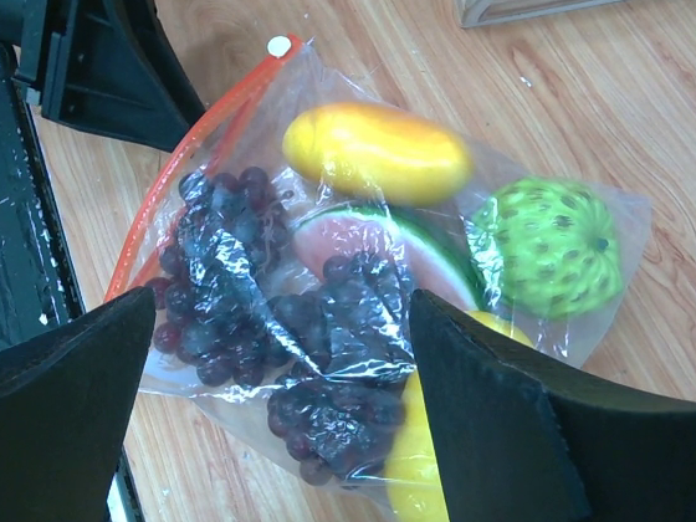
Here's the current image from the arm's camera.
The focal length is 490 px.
Q: Which side of centre, left or right, is the only one the green leafy ball is absent from?
A: left
Q: Which is horizontally closer to the right edge of the image, the yellow fruit @ (367, 148) or the green leafy ball?
A: the green leafy ball
